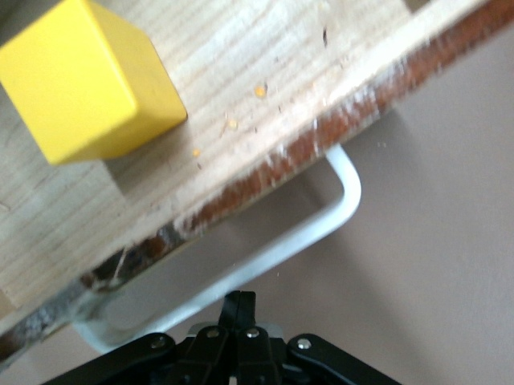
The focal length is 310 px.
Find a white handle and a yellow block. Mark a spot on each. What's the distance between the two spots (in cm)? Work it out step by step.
White handle: at (321, 220), depth ≈ 13.8 cm
Yellow block: at (88, 79), depth ≈ 12.0 cm
Difference across the image ≈ 11.0 cm
Depth difference = 13.8 - 12.0 = 1.8 cm
Distance = √(difference across the image² + depth difference²) = √(11.0² + 1.8²) = 11.1 cm
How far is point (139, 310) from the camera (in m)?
0.332
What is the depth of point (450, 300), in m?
0.269
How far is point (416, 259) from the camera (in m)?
0.269
